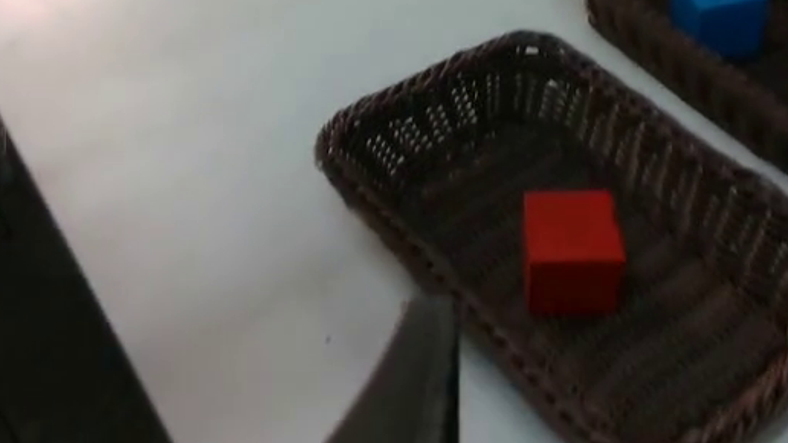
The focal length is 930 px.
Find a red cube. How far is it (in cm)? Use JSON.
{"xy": [573, 242], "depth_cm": 49.5}
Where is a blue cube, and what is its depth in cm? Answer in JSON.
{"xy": [720, 5], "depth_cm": 64.7}
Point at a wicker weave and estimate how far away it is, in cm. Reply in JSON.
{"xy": [750, 298], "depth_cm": 52.6}
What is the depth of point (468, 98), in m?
0.620
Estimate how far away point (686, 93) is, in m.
0.658
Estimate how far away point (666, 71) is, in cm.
66.1
